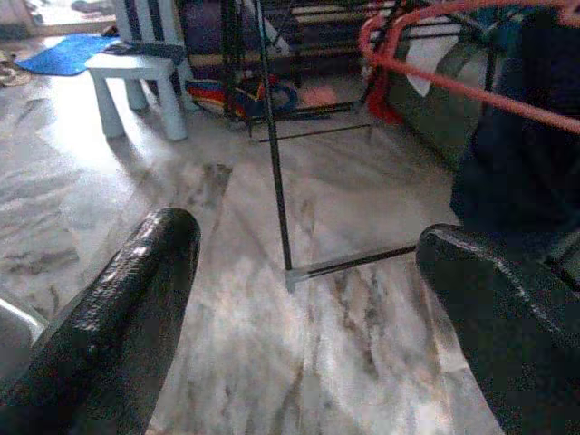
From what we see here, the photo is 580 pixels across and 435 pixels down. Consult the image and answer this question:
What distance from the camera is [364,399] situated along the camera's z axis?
29.11 inches

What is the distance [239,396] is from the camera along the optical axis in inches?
29.11

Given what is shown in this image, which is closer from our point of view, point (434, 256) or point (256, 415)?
point (434, 256)

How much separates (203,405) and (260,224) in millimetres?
495

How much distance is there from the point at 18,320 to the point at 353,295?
2.204 feet

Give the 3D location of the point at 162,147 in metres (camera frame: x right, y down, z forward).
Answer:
(-0.472, -0.252, 1.316)

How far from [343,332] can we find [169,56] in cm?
104.6

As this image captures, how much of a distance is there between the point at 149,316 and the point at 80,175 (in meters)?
1.331

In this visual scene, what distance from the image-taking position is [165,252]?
77mm

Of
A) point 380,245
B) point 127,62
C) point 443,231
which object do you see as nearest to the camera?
point 443,231

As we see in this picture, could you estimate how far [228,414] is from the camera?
71.5 centimetres

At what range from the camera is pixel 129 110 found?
1479 millimetres

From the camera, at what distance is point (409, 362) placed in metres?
0.794

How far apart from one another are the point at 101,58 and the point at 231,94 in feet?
1.471

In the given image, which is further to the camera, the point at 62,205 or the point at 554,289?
the point at 62,205

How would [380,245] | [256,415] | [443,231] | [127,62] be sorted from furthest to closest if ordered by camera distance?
[127,62], [380,245], [256,415], [443,231]

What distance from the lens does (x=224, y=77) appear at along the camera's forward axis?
3.909ft

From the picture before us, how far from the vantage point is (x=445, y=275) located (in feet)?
0.299

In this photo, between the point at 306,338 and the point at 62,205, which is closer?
the point at 306,338

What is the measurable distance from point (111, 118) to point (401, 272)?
3.630 ft

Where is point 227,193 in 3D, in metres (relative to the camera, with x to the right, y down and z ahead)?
(-0.208, -0.075, 1.152)

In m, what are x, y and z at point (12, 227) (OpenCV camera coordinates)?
(-0.804, 0.029, 1.044)

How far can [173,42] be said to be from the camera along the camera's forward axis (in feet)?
4.394
